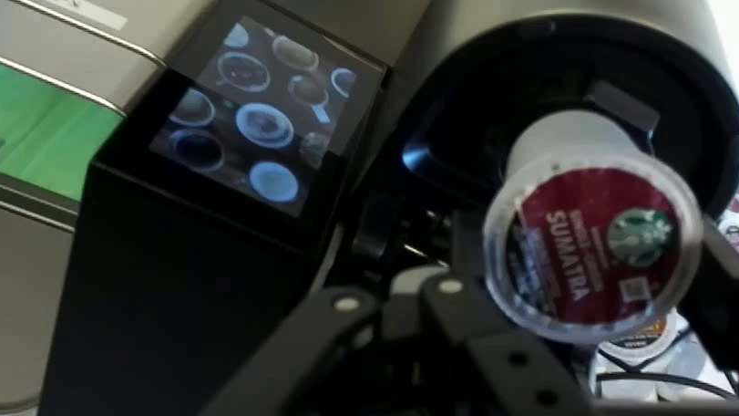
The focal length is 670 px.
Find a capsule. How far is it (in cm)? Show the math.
Position in the image: (595, 247)
Edge pixels: (496, 194), (693, 278)
Size in the image = √((693 − 496)² + (278 − 194)²) = 214 px
True size ≈ 4.7 cm
Depth = focal length × true size ÷ size in the image = 670 × 4.7 ÷ 214 = 14.7 cm
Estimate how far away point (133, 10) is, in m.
0.396
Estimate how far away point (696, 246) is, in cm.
14.6
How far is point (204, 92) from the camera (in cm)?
25.7
